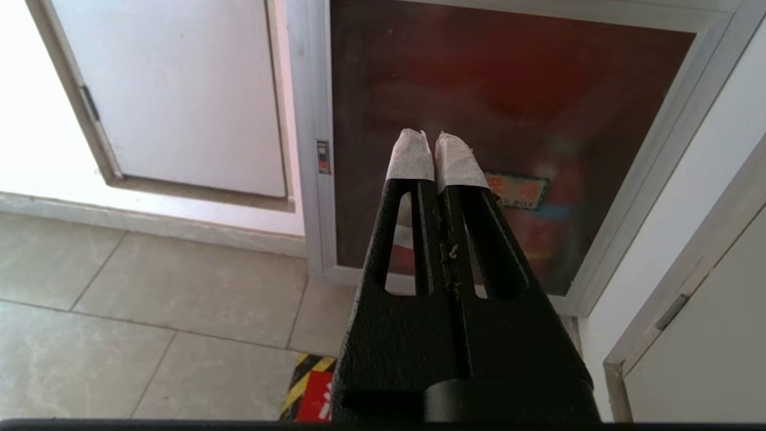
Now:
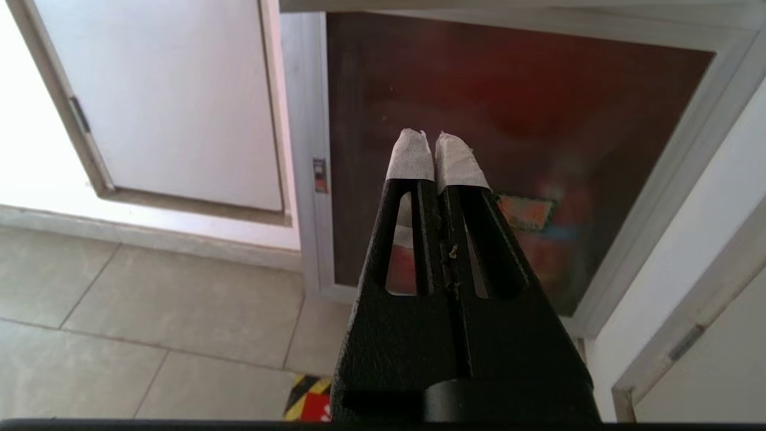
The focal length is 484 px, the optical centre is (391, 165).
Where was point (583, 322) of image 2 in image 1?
[576, 301]
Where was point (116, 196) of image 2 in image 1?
[124, 183]
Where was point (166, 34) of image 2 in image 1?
[175, 23]
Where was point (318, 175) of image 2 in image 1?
[322, 156]
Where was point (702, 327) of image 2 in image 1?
[686, 297]
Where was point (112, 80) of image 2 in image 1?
[122, 69]
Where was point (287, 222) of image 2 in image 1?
[291, 208]
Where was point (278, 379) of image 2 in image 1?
[282, 358]
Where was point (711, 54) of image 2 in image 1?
[692, 35]
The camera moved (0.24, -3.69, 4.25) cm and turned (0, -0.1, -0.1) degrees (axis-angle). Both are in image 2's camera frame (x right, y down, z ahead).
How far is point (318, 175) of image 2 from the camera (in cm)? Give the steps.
Same point in image 1: (322, 156)
Lens distortion: small
Without the rotation = (322, 156) rotated by (0, 0.1, 0.1) degrees = (323, 156)
Shift in y = 156 − 175 = -19 px
Pixels from centre = 156 − 165 = -9 px
Depth = (focal length × move down − pixels from centre × move ahead) / shift = (484 × (-3.69) − (-9) × 4.25) / (-19) = (-1785.96 − (-38.25)) / (-19) = -1747.71 / (-19) = 92.0 cm
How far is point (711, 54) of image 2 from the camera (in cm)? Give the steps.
Same point in image 1: (692, 35)
Lens distortion: small
Without the rotation = (692, 35) rotated by (0, 0.1, 0.1) degrees = (693, 35)
Shift in y = 35 − 54 = -19 px
Pixels from centre = 35 − 165 = -130 px
Depth = (focal length × move down − pixels from centre × move ahead) / shift = (484 × (-3.69) − (-130) × 4.25) / (-19) = (-1785.96 − (-552.5)) / (-19) = -1233.46 / (-19) = 64.9 cm
